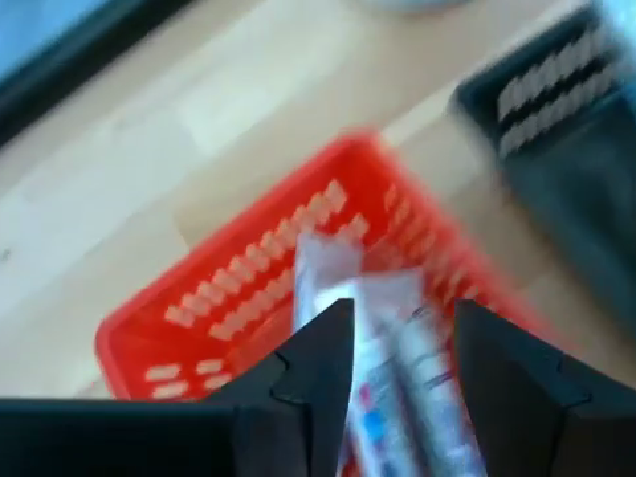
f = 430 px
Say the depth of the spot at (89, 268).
approximately 22.9 centimetres
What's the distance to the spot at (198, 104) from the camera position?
approximately 23.7 centimetres
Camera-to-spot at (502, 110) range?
approximately 14.3 centimetres
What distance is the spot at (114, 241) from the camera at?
approximately 22.9 centimetres
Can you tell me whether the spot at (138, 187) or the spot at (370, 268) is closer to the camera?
the spot at (370, 268)
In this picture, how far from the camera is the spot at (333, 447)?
approximately 7.9 centimetres
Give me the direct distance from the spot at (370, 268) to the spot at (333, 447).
approximately 10.3 centimetres
